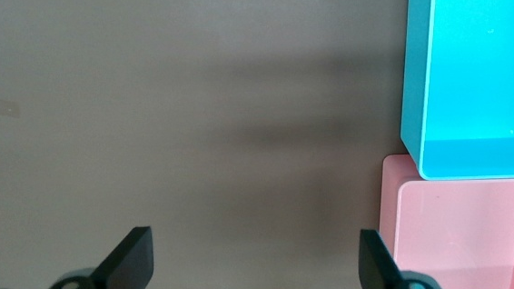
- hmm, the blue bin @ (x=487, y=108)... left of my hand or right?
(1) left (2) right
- (2)
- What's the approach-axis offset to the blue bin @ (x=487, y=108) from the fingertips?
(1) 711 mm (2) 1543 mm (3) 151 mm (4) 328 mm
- (4)
